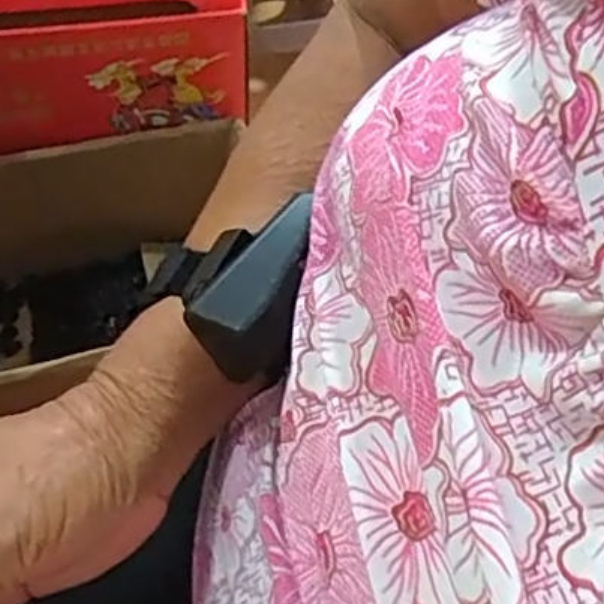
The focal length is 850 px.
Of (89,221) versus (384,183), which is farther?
(89,221)

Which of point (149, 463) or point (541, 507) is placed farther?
point (149, 463)

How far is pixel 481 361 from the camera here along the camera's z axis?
19.8 centimetres

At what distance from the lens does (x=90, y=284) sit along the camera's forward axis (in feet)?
3.49

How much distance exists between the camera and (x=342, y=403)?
0.765 ft

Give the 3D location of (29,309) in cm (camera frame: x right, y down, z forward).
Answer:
(-32.4, 0.8, 101.9)

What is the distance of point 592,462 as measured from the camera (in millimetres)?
177

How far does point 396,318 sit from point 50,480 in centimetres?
12.7

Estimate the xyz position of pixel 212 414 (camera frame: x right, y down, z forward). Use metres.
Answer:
(-0.033, 0.041, 0.320)

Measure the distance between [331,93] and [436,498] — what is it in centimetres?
18.8

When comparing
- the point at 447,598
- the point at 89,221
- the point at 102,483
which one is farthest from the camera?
the point at 89,221

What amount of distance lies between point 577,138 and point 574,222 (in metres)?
0.02

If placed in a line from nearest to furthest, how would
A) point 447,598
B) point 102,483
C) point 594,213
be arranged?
point 594,213 < point 447,598 < point 102,483

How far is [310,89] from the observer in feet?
1.11

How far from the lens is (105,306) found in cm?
105.5

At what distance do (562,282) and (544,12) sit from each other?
0.218 feet

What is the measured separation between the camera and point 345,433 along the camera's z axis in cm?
22.9

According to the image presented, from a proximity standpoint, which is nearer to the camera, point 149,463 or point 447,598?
point 447,598

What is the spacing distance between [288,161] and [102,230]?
28.94 inches

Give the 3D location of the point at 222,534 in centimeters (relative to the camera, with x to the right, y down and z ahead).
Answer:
(-2.9, 8.3, 31.4)

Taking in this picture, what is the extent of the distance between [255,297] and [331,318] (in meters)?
0.04

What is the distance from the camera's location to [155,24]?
0.87 meters

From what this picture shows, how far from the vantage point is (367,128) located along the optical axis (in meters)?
0.24
